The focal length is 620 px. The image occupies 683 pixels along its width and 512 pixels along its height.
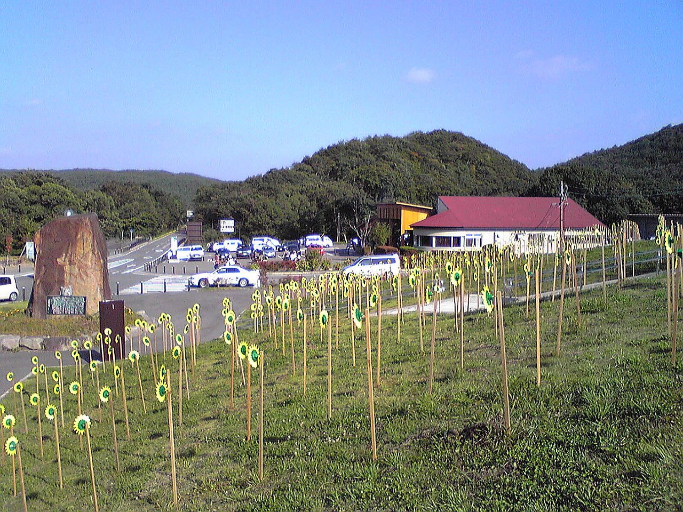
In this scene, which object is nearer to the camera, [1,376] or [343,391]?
[343,391]

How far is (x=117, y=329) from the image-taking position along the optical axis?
13812mm

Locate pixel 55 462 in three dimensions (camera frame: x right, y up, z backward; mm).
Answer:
(-3428, -2474, -7379)

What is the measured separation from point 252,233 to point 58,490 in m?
67.4

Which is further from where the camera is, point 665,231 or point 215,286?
point 215,286

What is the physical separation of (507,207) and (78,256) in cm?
3778

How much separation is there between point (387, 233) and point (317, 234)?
58.4 feet

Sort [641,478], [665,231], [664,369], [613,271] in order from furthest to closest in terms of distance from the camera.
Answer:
1. [613,271]
2. [665,231]
3. [664,369]
4. [641,478]

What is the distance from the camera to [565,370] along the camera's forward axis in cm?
654

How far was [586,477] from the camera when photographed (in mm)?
4383

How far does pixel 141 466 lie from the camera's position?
6.62 metres

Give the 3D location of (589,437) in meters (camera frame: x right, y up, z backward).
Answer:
(1.97, -1.44, -4.89)

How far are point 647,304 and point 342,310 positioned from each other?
9295 millimetres

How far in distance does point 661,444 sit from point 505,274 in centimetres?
1769

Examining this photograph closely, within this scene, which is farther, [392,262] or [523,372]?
[392,262]

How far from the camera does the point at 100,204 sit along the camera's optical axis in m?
79.8

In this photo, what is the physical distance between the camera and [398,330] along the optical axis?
10484 millimetres

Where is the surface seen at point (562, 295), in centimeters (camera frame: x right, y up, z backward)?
(290, -52, -809)

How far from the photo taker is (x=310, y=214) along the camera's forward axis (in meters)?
71.0

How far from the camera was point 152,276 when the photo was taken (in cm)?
3581

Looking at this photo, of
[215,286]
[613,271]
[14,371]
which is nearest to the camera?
[14,371]

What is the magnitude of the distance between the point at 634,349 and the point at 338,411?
3.36 meters

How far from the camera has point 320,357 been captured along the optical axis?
400 inches
